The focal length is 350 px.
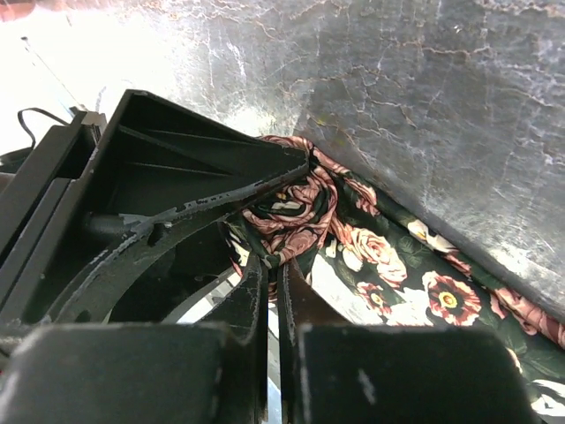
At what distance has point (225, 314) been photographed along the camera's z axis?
3.24 inches

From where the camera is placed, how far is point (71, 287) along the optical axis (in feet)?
0.27

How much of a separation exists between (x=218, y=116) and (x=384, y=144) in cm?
11.9

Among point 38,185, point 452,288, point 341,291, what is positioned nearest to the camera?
point 38,185

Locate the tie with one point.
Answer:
(397,274)

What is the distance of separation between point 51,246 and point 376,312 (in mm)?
142

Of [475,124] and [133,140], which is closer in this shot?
[475,124]

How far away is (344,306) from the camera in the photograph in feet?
0.69

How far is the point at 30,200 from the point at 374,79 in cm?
11.7

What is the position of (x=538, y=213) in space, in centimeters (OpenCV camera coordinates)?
(7.5, 0.0, 9.9)

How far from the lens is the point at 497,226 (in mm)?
111

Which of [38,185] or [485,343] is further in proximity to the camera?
[38,185]

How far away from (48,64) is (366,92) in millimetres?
618

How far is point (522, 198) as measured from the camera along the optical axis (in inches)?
3.97

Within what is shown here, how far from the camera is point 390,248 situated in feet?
0.48

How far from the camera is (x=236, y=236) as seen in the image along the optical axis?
154mm

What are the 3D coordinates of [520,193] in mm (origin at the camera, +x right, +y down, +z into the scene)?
(71, -6, 100)

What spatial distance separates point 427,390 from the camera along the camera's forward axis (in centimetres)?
3.0
